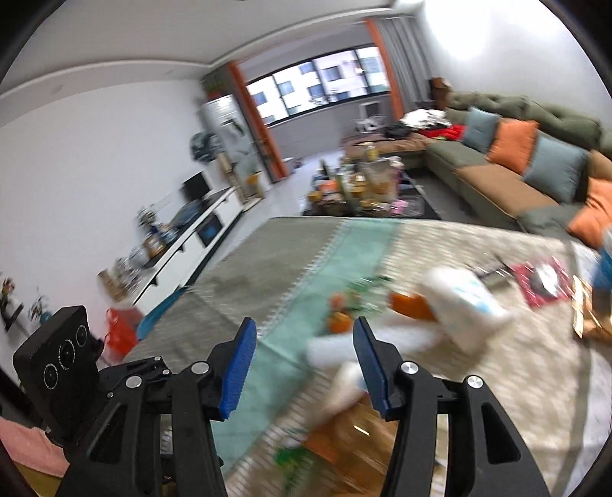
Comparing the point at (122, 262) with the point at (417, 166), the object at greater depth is the point at (417, 166).
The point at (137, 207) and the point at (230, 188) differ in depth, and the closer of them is the point at (137, 207).
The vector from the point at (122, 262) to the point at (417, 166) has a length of 2.79 m.
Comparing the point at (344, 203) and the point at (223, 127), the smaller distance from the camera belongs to the point at (344, 203).
